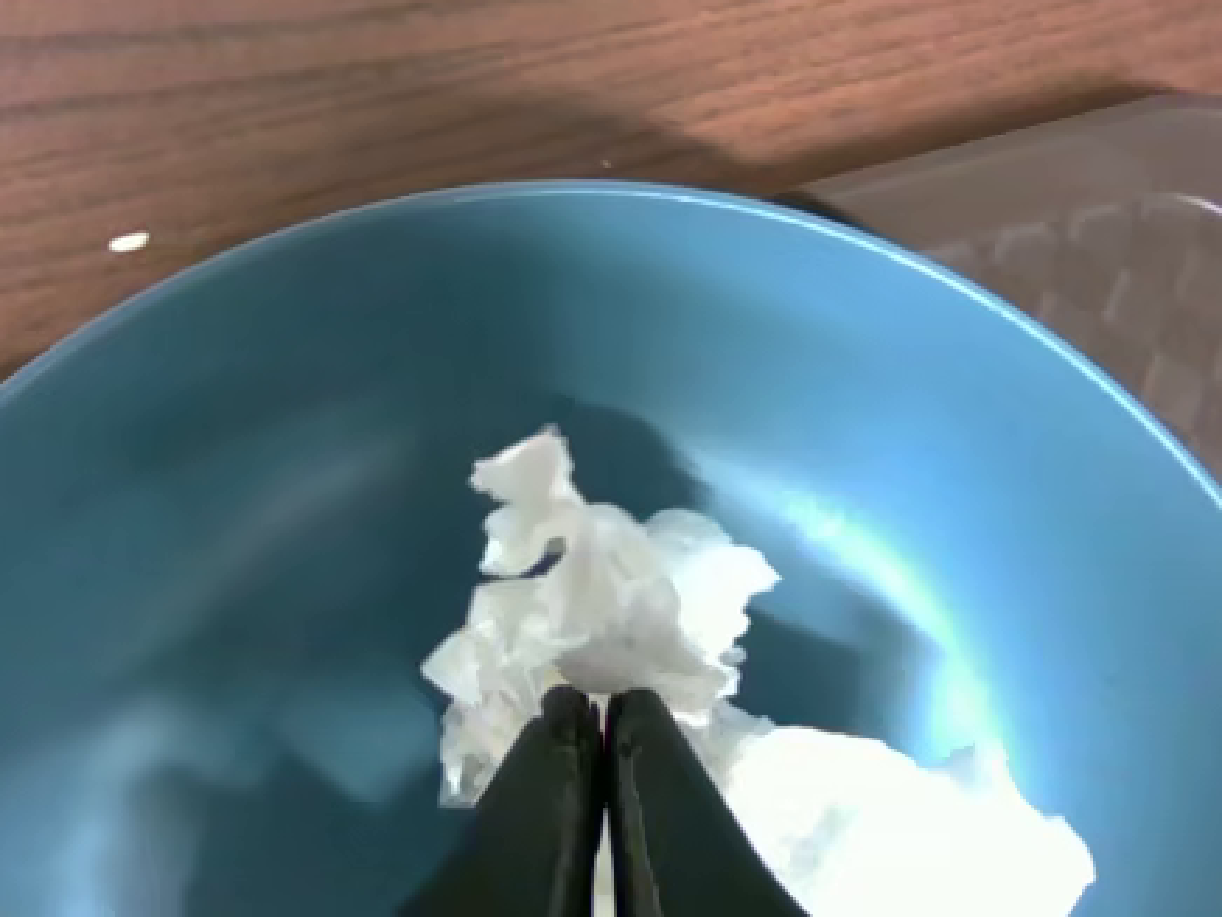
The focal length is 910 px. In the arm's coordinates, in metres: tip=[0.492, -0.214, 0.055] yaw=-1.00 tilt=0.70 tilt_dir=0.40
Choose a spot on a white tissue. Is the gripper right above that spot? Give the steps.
White tissue: at (884, 834)
Spot straight below the gripper: (539, 697)
Offset right in the image ≈ 0.043 m
Offset up in the image ≈ -0.015 m
Image right, in the arm's axes = (cos(yaw), sin(yaw)) = (cos(-1.00), sin(-1.00)) = (0.540, -0.841)
Image up, in the arm's axes = (-sin(yaw), cos(yaw)) = (0.841, 0.540)
Move = offset right · image right + offset up · image up = 0.043 · (0.540, -0.841) + (-0.015) · (0.841, 0.540) = (0.011, -0.044) m
New position = tip + move = (0.492, -0.214) + (0.011, -0.044) = (0.503, -0.258) m
Distance to move = √(0.011² + (-0.044)²) = 0.045 m
Lined up (within 0.02 m)? 0.045 ≥ 0.02, so no
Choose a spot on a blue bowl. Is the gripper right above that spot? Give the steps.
Blue bowl: at (74, 710)
Spot straight below the gripper: (539, 697)
Offset right in the image ≈ -0.067 m
Offset up in the image ≈ -0.001 m
Image right, in the arm's axes = (cos(yaw), sin(yaw)) = (cos(-1.00), sin(-1.00)) = (0.540, -0.841)
Image up, in the arm's axes = (-sin(yaw), cos(yaw)) = (0.841, 0.540)
Move = offset right · image right + offset up · image up = -0.067 · (0.540, -0.841) + (-0.001) · (0.841, 0.540) = (-0.037, 0.056) m
New position = tip + move = (0.492, -0.214) + (-0.037, 0.056) = (0.455, -0.158) m
Distance to move = √((-0.037)² + 0.056²) = 0.067 m
Lined up (within 0.02 m)? 0.067 ≥ 0.02, so no
